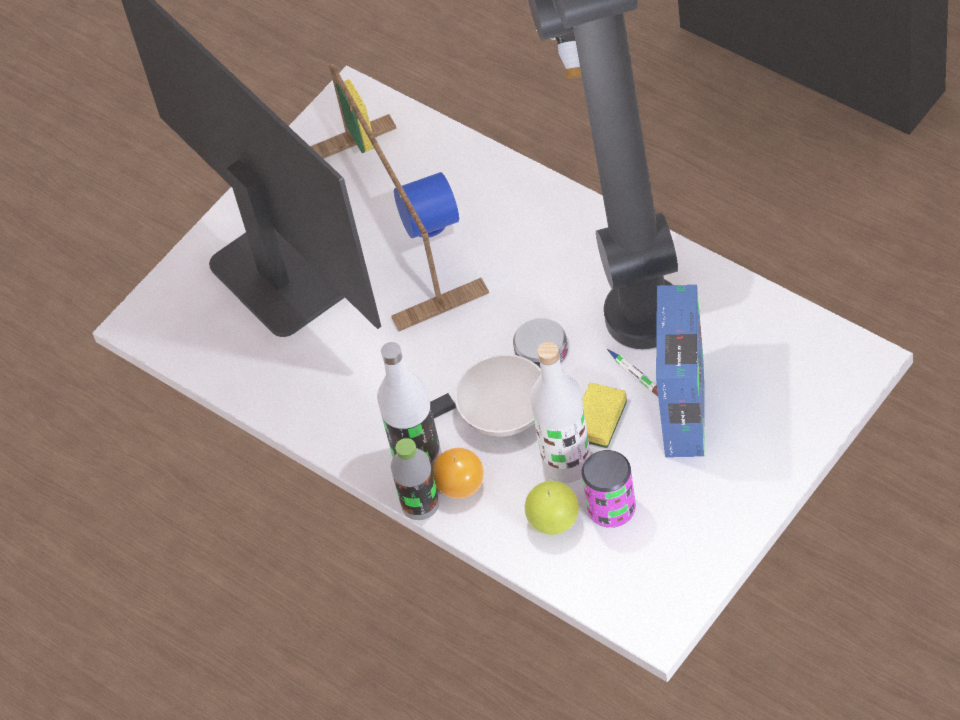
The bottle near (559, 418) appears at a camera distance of 4.0 meters.
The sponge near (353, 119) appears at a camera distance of 4.4 meters.
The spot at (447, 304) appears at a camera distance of 4.3 meters.
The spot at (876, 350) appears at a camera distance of 4.2 meters.
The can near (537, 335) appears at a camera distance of 4.3 meters.
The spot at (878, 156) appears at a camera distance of 5.6 meters.
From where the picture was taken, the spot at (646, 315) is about 4.2 meters away.
